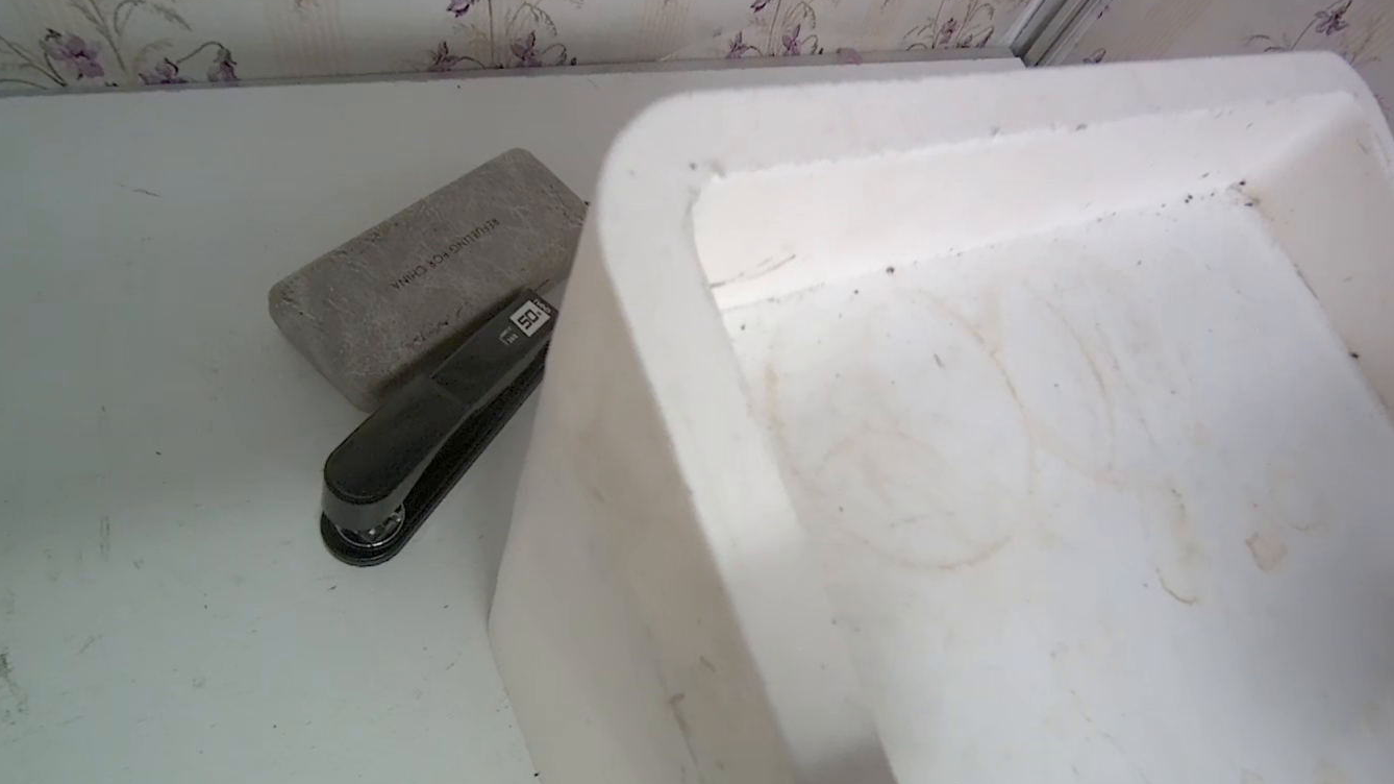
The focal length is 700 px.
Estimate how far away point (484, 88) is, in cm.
44.4
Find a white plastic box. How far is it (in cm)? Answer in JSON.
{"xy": [1037, 518], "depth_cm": 15.6}
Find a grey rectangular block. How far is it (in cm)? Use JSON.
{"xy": [391, 297], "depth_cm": 33.7}
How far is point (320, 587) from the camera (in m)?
0.314
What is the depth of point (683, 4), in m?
0.512
